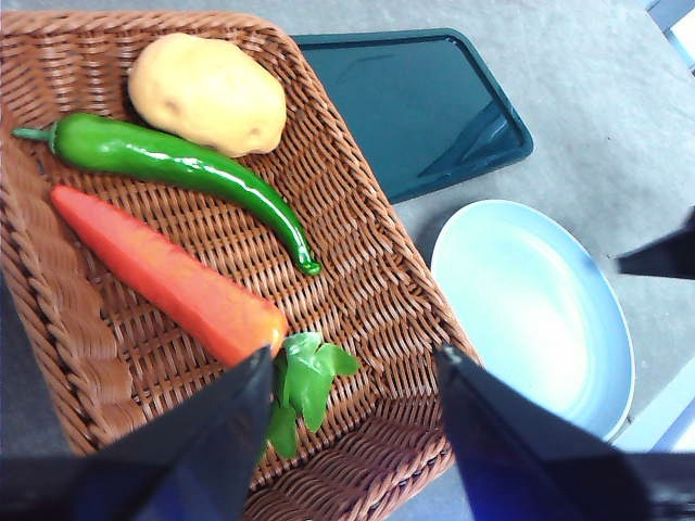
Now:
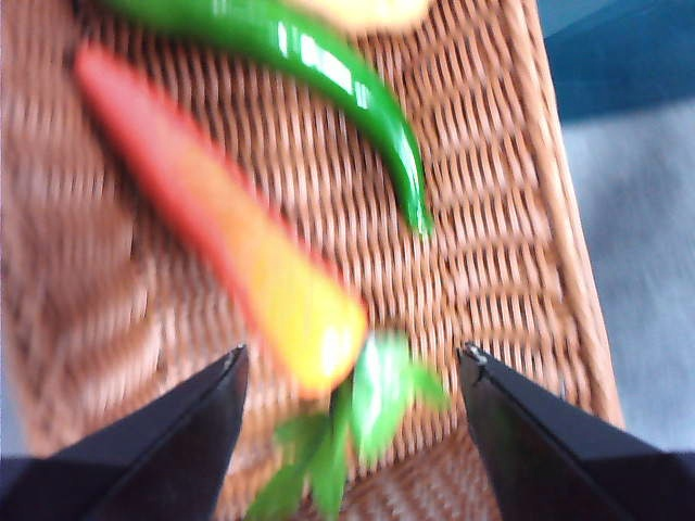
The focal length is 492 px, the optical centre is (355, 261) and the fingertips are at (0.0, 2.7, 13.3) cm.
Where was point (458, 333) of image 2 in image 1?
[358, 338]
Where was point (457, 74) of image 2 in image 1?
[310, 172]
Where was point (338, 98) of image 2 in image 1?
[236, 196]
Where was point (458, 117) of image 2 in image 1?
[318, 196]
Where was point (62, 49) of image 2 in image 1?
[41, 191]
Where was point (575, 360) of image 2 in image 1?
[432, 320]
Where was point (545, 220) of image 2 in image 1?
[389, 242]
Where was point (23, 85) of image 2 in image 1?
[27, 207]
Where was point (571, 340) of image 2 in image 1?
[427, 307]
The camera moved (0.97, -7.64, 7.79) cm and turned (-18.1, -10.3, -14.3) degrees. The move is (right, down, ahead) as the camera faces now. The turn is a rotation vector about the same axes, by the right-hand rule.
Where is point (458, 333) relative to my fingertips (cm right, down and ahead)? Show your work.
Match in image 1: (358, 338)
Lens distortion: small
With the camera's turn undone = (358, 338) rotated by (18.1, 10.3, 14.3) degrees = (447, 192)
Shift in y = 192 - 333 = -141 px
Pixels from centre = 192 - 261 = -69 px
Depth = (focal length × move down - pixels from centre × move ahead) / shift = (492 × (-7.64) - (-69) × 7.79) / (-141) = (-3758.88 - (-537.51)) / (-141) = -3221.37 / (-141) = 22.8 cm
Right of the camera = (x - centre x) × depth / focal length = (458 - 355) × 22.8 / 492 = 4.8 cm
Down from the camera = (y - centre y) × depth / focal length = (333 - 261) × 22.8 / 492 = 3.3 cm
From the fingertips = (right, down, depth) - fingertips = (4.8, 3.3, 22.8) - (0.0, 2.7, 13.3) = (4.8, 0.6, 9.5) cm
Between the fingers? no
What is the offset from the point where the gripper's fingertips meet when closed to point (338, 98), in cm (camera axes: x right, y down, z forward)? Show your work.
Match in image 1: (236, 196)
Lens distortion: small
With the camera's turn undone = (236, 196) rotated by (18.1, 10.3, 14.3) degrees = (361, 11)
Shift in y = 11 - 98 = -87 px
Pixels from centre = 11 - 261 = -250 px
Depth = (focal length × move down - pixels from centre × move ahead) / shift = (492 × (-7.64) - (-250) × 7.79) / (-87) = (-3758.88 - (-1947.5)) / (-87) = -1811.38 / (-87) = 20.8 cm
Right of the camera = (x - centre x) × depth / focal length = (338 - 355) × 20.8 / 492 = -0.7 cm
Down from the camera = (y - centre y) × depth / focal length = (98 - 261) × 20.8 / 492 = -6.9 cm
From the fingertips = (right, down, depth) - fingertips = (-0.7, -6.9, 20.8) - (0.0, 2.7, 13.3) = (-0.7, -9.6, 7.5) cm
Between the fingers? no
